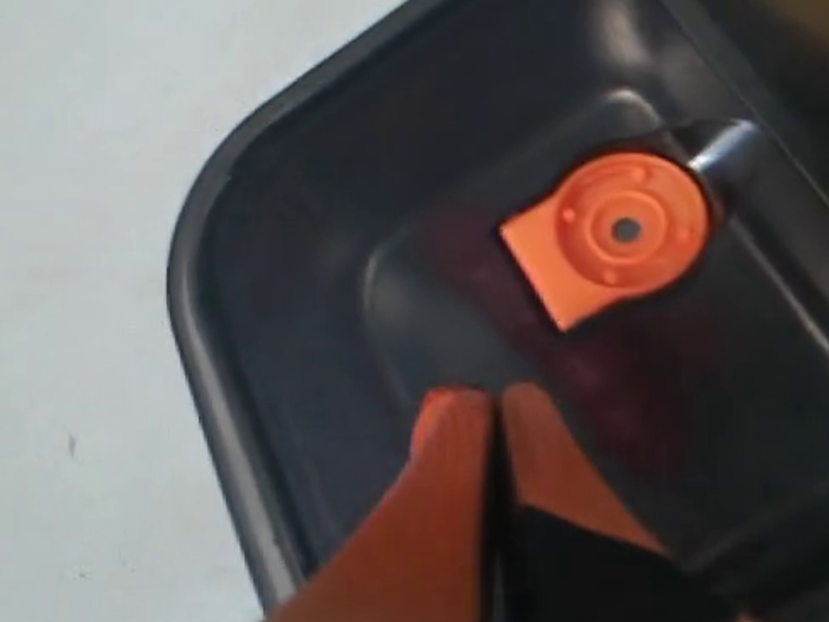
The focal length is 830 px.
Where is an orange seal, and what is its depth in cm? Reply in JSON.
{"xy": [622, 225], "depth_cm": 15.7}
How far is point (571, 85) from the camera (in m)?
0.24
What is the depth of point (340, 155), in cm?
21.4
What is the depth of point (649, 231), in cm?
15.5
